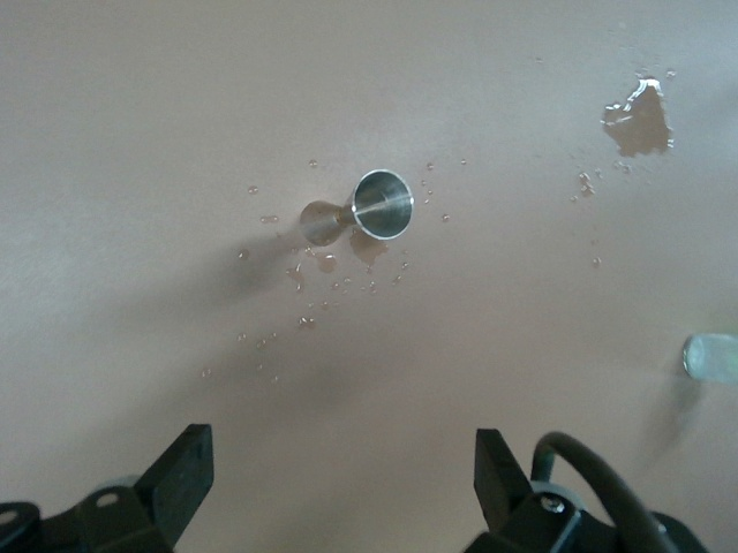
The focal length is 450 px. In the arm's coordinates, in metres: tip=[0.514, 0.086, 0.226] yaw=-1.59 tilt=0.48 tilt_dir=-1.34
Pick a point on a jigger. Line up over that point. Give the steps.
Jigger: pixel (377, 206)
Spot straight below the gripper: (233, 364)
Offset right in the image ~ 0.085 m
Offset up in the image ~ 0.120 m
Image right, in the arm's axes = (cos(yaw), sin(yaw)) = (cos(-1.59), sin(-1.59)) = (-0.019, -1.000)
Image up, in the arm's axes = (-sin(yaw), cos(yaw)) = (1.000, -0.019)
Move = offset right * image right + offset up * image up = 0.085 * (-0.019, -1.000) + 0.120 * (1.000, -0.019) = (0.118, -0.087) m
Goal = tip + move = (0.514, 0.086) + (0.118, -0.087) = (0.632, -0.001) m
Distance to move = sqrt(0.118**2 + (-0.087)**2) = 0.147 m
Already lined up (within 0.02 m)? 0.147 >= 0.02, so no
